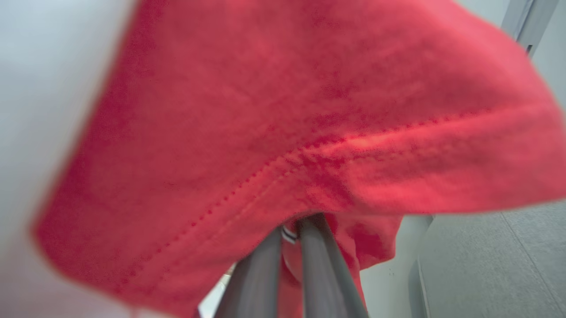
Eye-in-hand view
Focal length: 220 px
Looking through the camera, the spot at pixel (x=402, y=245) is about 590 mm away.
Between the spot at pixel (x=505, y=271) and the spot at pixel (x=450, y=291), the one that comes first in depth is the spot at pixel (x=505, y=271).
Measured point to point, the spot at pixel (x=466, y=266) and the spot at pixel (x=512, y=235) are 70 mm apart.
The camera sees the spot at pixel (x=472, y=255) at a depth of 285 mm.
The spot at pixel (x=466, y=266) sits 286 mm from the camera.
